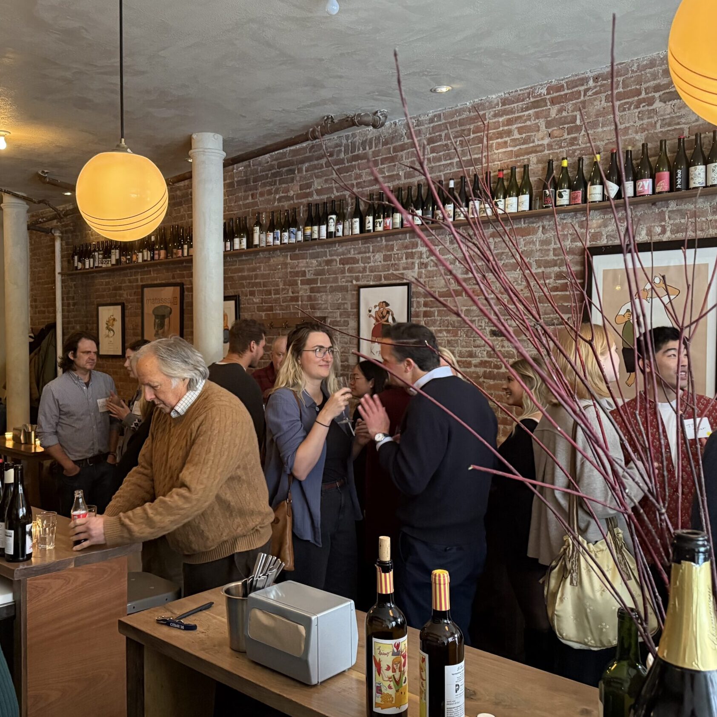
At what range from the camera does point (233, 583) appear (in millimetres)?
1706

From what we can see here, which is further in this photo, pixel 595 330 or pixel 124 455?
pixel 124 455

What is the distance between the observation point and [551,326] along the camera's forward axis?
3.93 meters

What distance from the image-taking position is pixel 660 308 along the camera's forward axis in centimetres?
372

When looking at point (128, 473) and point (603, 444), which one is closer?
point (603, 444)

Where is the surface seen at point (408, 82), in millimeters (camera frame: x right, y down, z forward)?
(310, -1721, 4277)

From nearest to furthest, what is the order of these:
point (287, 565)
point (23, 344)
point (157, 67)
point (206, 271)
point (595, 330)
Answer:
point (595, 330) → point (287, 565) → point (157, 67) → point (206, 271) → point (23, 344)

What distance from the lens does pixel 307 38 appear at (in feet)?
12.1

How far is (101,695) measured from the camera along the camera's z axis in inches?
104

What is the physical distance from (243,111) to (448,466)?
3.35 metres

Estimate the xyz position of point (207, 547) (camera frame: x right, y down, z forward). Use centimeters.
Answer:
(-55, 69, 249)

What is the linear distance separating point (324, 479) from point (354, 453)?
0.35 m

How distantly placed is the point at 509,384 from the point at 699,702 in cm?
237

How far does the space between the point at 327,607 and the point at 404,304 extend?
3.66 meters

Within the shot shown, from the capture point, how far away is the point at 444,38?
3.67m

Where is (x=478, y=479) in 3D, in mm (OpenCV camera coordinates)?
(468, 474, 2686)

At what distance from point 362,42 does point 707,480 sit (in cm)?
322

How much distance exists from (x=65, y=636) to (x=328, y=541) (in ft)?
3.46

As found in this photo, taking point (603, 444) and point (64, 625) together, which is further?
point (64, 625)

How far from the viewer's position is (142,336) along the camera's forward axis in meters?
7.27

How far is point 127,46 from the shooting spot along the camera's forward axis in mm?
3826

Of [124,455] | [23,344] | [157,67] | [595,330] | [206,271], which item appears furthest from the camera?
[23,344]

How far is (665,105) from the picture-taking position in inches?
148
